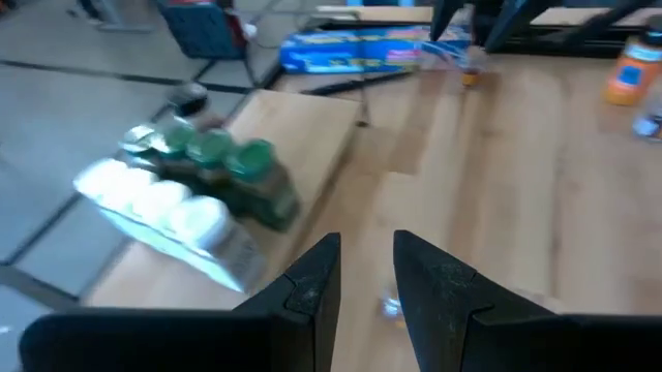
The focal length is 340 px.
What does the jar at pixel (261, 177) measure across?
0.044 m
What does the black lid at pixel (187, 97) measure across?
0.044 m
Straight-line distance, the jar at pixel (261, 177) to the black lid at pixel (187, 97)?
0.161 m
